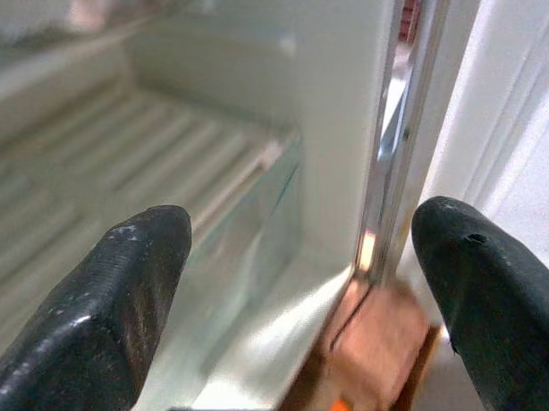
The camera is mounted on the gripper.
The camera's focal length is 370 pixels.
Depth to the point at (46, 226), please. about 12.3 inches
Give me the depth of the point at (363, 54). about 11.8 inches
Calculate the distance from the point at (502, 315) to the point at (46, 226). about 13.5 inches
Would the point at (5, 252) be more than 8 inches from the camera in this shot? yes
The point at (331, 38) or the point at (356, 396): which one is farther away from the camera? the point at (356, 396)
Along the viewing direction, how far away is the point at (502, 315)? about 2.6 inches
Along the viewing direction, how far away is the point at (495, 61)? about 9.4 inches
